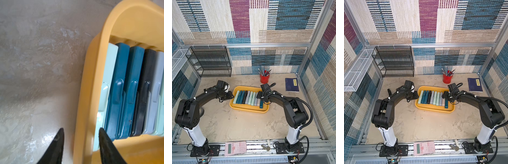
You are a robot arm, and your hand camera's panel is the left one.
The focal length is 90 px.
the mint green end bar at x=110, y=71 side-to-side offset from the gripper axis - 34 millimetres right
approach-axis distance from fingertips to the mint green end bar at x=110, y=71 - 49 millimetres
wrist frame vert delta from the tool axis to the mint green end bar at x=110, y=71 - 44 millimetres up
